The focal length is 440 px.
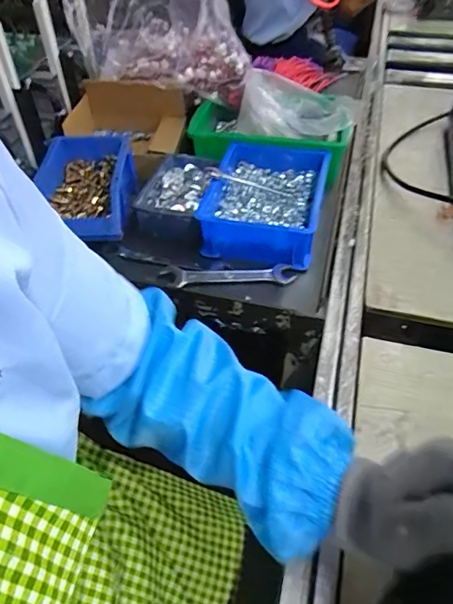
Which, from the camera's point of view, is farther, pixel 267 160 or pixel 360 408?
pixel 267 160

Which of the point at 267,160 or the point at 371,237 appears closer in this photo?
the point at 371,237

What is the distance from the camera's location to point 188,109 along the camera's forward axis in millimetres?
764

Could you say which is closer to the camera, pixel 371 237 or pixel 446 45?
pixel 371 237

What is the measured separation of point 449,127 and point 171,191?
0.514 m

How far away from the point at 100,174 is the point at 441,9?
1072 mm

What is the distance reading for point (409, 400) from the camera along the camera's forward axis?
438mm

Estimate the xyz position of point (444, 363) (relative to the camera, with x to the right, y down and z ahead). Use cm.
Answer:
(22.9, 6.5, 46.4)

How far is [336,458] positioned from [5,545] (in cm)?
20.4

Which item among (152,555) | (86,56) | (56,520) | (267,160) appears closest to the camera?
(56,520)

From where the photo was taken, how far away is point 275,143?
0.647 meters

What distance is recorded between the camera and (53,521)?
0.228m

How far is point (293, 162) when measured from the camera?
66.3 cm

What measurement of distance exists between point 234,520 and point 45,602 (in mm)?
316

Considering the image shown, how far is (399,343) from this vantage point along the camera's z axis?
19.16 inches

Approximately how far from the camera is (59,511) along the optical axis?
0.759 feet

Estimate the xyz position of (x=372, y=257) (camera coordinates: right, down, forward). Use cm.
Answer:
(18.9, -5.8, 57.6)

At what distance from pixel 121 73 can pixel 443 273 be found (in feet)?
1.981

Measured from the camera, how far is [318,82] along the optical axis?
1.006 metres

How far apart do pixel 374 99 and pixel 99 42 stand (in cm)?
58.1

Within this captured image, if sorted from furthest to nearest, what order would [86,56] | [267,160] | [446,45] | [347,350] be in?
[446,45], [86,56], [267,160], [347,350]

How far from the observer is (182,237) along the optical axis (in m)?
0.576

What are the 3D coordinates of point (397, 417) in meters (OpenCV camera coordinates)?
(0.165, 0.111, 0.427)
